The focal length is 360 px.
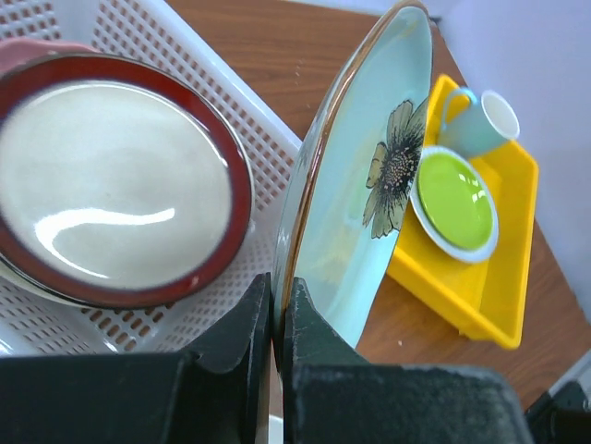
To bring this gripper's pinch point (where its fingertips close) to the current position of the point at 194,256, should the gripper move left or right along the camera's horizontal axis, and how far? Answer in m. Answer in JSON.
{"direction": "left", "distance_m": 0.079}

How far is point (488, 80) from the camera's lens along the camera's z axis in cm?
77.6

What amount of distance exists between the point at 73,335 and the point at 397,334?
34.2 cm

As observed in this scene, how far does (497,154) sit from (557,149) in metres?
0.150

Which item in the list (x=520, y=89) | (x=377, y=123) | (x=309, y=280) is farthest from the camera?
(x=520, y=89)

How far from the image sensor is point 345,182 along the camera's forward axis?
185 mm

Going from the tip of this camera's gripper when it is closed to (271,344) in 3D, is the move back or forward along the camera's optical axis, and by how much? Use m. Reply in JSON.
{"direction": "back", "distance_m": 0.051}

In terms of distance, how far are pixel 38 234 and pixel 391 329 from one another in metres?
0.370

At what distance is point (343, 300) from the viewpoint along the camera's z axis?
21.8 centimetres

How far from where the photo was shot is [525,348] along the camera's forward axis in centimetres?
54.4

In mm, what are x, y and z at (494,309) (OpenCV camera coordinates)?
(270, 118, 500)

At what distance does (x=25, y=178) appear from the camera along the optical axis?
0.775ft

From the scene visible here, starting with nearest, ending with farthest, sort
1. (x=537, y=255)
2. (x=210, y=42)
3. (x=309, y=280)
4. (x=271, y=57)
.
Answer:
(x=309, y=280) → (x=210, y=42) → (x=271, y=57) → (x=537, y=255)

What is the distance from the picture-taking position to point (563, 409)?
20.23 inches

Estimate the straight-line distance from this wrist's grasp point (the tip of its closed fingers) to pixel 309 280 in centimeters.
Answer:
2.5

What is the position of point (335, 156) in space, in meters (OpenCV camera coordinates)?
(0.016, -0.031, 0.164)

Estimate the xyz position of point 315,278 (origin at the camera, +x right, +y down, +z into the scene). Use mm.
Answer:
(7, 26, 176)

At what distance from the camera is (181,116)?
1.047ft

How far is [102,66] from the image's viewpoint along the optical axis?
0.924 feet

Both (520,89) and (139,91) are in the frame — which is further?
(520,89)

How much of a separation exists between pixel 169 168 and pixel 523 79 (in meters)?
0.745

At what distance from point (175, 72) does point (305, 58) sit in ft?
0.848

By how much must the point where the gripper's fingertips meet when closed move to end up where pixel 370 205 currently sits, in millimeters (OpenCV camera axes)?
(51, -36, 76)

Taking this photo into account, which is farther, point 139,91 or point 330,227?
point 139,91

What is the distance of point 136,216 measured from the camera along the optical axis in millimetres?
274

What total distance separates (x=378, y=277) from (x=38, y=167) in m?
0.245
